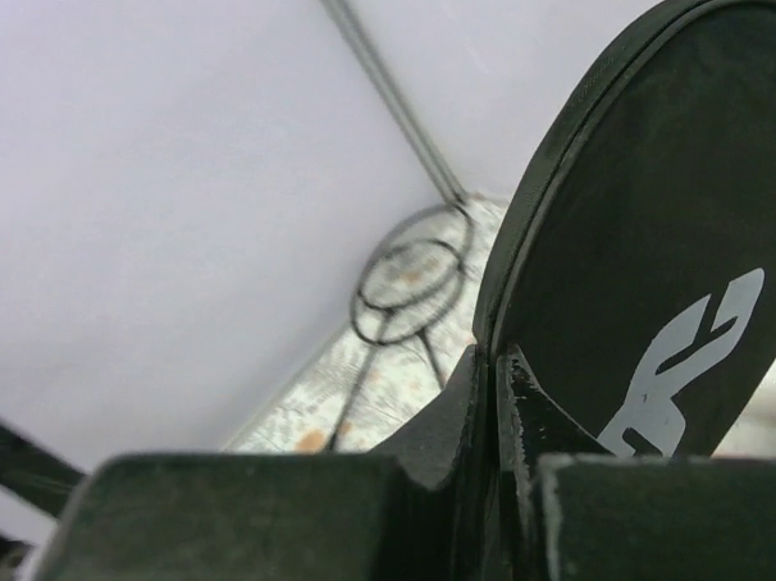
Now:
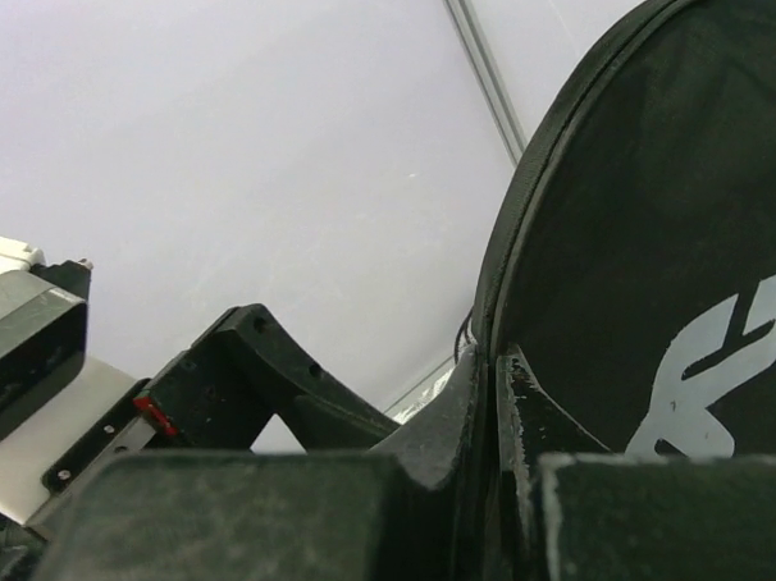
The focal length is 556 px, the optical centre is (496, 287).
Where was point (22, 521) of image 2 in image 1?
out of view
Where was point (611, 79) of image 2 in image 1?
moved
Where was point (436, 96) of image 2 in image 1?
[293, 41]
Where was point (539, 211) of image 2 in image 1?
moved
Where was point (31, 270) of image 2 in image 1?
out of view
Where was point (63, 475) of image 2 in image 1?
out of view
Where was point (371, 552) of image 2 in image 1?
on the gripper
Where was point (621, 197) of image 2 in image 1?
moved
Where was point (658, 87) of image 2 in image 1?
moved
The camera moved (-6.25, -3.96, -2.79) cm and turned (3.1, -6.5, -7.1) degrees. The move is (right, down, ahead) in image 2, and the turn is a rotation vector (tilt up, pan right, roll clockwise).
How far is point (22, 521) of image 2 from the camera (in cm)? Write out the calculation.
In image 1: out of view, so can't triangulate
Estimated depth: about 17.1 cm
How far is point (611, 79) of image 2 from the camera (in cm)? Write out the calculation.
In image 1: it moved, so can't triangulate
Estimated depth: about 13.4 cm
